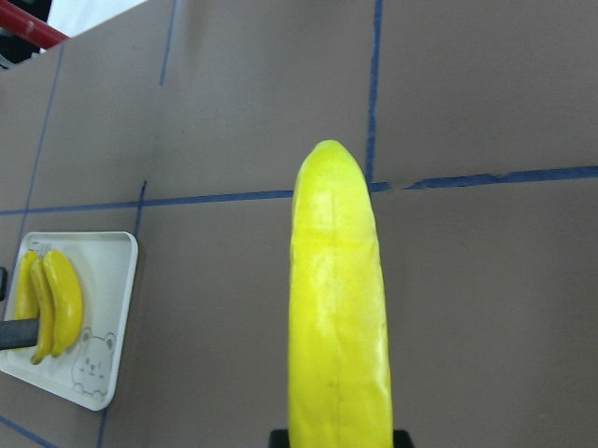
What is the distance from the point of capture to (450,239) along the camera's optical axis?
406 millimetres

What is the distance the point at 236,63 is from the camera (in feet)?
2.082

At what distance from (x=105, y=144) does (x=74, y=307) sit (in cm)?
30.0

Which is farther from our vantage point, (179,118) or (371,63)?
(179,118)

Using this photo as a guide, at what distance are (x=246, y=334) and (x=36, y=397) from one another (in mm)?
482

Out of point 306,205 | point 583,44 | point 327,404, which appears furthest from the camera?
point 583,44

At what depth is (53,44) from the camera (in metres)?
1.178

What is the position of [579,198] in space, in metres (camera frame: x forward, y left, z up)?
(0.354, -0.230, 0.020)

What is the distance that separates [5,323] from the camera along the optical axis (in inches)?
29.16

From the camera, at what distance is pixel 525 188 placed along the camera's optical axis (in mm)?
379

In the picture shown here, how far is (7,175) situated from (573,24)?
1140 mm

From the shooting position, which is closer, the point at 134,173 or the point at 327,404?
the point at 327,404

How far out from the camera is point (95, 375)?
661mm

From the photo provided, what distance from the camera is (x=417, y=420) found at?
0.387 m

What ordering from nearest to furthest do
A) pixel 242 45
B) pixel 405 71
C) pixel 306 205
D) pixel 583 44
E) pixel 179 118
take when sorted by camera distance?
pixel 306 205 < pixel 583 44 < pixel 405 71 < pixel 242 45 < pixel 179 118

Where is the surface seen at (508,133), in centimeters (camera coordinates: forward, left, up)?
(39.7, -19.1, 8.2)

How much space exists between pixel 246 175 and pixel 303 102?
12.0 centimetres

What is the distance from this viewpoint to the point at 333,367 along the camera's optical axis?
127 mm

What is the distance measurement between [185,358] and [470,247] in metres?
0.383

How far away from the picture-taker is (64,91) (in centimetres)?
94.2

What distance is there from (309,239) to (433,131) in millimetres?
339

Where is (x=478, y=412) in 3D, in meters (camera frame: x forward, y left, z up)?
(0.362, -0.150, -0.159)

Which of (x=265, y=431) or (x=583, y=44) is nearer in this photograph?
(x=583, y=44)
